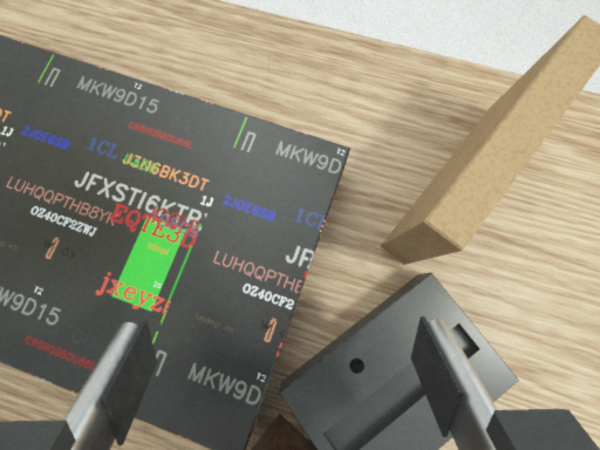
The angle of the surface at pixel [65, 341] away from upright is 90°.
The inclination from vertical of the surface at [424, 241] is 0°.
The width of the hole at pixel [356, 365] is 0.7 centimetres.
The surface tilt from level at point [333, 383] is 0°.
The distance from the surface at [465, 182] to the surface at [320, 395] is 10.8 centimetres.
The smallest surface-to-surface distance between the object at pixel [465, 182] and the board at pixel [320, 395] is 0.8 centimetres.
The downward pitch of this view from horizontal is 79°.
